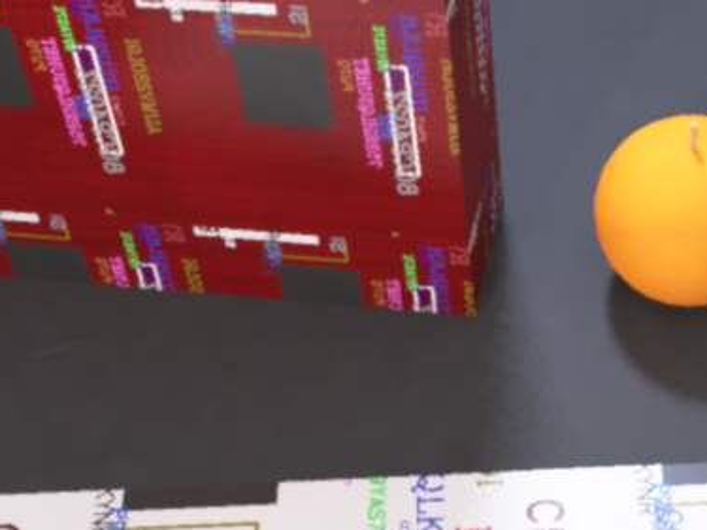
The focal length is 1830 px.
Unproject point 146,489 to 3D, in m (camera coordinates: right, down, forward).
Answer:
(-0.069, 0.075, 0.622)

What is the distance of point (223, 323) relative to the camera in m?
0.67

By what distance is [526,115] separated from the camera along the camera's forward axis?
72.7cm

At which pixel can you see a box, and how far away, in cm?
(163, 51), 59.3 cm

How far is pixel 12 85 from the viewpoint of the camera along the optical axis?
0.62 meters

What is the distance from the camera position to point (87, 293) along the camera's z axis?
687 mm

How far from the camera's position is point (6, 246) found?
68.3 centimetres

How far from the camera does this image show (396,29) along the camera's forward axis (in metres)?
0.56

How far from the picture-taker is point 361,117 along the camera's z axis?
59.6 centimetres

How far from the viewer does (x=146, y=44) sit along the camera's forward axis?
59.2 cm
